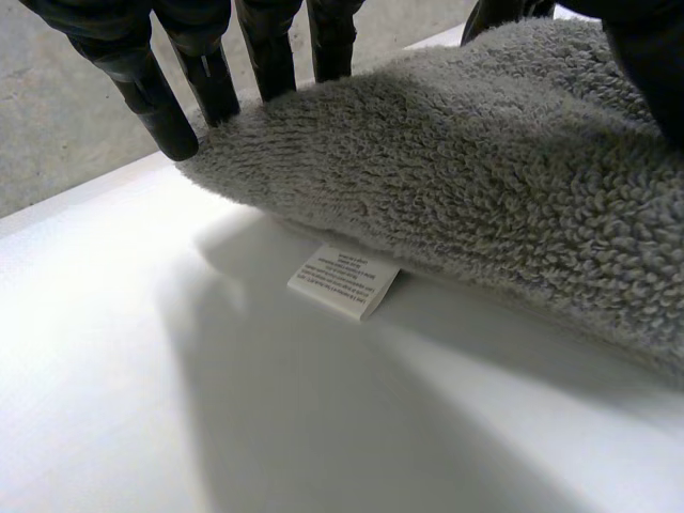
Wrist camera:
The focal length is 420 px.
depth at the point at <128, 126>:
57.5 cm
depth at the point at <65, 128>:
53.9 cm
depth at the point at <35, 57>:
50.3 cm
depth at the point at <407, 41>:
75.6 cm
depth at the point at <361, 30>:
70.3 cm
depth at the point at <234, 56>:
61.3 cm
